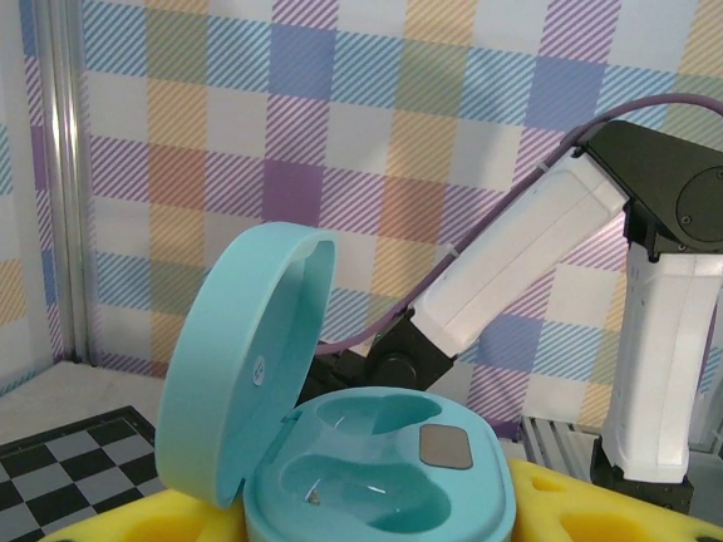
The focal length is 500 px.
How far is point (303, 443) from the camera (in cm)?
8.2
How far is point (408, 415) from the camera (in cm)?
10.3
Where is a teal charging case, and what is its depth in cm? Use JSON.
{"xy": [375, 489], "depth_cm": 7.6}
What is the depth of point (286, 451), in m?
0.08
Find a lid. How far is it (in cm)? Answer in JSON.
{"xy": [244, 350], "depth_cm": 5.9}
